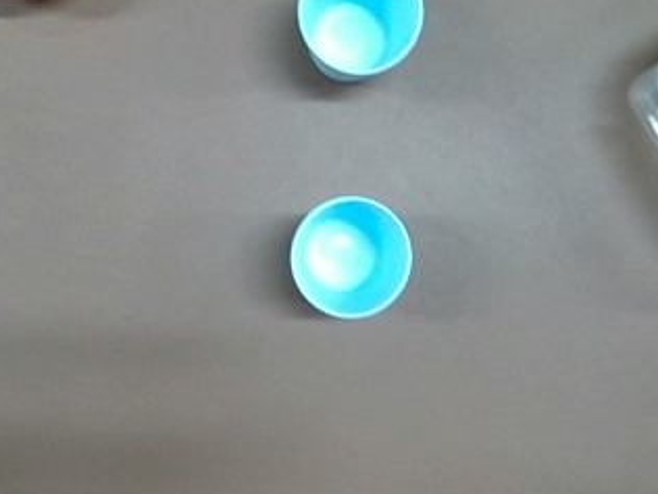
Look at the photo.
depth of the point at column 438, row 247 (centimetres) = 61.1
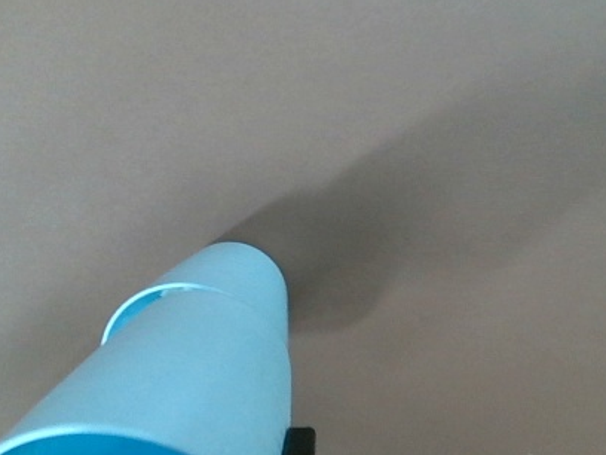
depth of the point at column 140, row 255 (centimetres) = 30.4
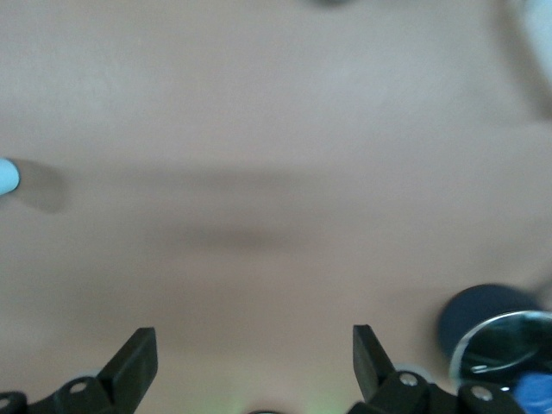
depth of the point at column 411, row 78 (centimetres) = 44.6
